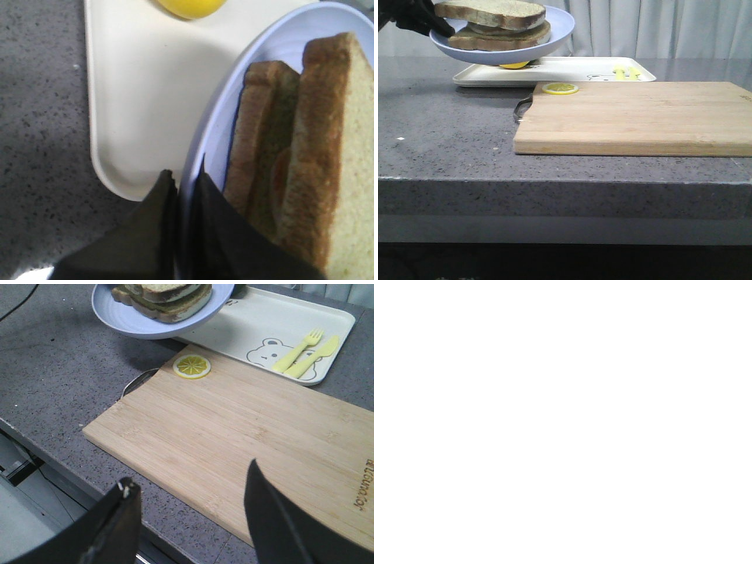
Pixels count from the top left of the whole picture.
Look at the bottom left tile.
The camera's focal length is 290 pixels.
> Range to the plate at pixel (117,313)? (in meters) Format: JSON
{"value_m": 0.46}
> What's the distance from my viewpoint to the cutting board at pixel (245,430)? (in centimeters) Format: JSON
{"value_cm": 36}
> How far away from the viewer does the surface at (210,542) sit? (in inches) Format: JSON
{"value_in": 11}
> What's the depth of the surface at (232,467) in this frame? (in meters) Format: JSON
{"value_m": 0.32}
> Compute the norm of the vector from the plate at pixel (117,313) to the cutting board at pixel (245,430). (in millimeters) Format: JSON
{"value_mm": 281}
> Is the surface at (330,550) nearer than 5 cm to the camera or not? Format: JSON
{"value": false}
